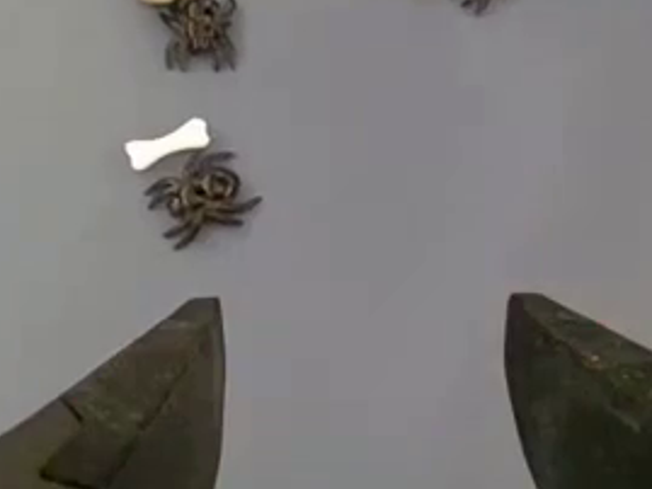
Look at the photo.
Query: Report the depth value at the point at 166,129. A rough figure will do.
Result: Roughly 24 centimetres from the viewpoint.
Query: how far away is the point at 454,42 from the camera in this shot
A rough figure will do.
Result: About 26 centimetres.
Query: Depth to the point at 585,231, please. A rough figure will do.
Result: Its depth is about 23 centimetres.
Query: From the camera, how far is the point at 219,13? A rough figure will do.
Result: Maybe 26 centimetres.
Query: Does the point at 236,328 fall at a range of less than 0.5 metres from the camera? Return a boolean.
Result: true
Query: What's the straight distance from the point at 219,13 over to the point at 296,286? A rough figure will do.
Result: About 10 centimetres apart.
